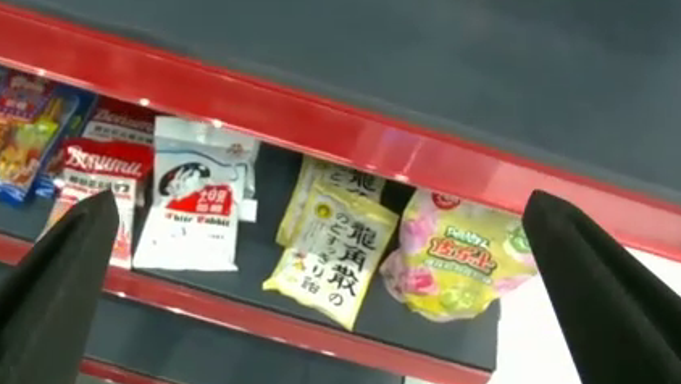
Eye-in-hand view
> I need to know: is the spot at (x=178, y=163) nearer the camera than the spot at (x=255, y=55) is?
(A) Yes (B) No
B
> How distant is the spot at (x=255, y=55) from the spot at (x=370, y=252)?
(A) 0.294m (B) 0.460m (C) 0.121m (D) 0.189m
B
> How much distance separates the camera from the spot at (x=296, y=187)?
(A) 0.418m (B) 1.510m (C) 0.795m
C
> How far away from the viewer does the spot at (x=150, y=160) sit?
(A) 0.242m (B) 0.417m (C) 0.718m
C
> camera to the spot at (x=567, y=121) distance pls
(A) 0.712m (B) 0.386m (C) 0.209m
B
